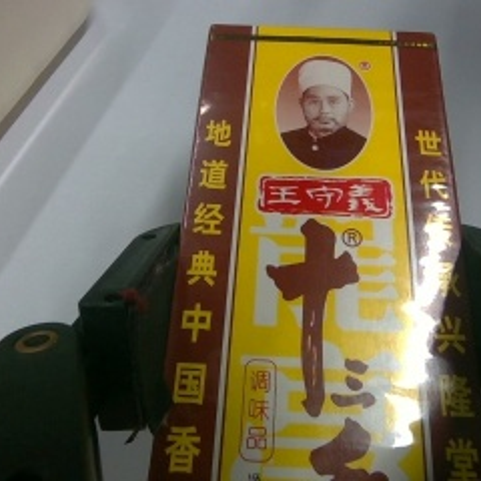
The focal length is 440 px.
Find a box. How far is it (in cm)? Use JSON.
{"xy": [323, 377], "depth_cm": 7.1}
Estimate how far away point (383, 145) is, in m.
0.089
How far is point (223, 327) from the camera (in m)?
0.074
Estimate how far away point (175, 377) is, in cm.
7.1
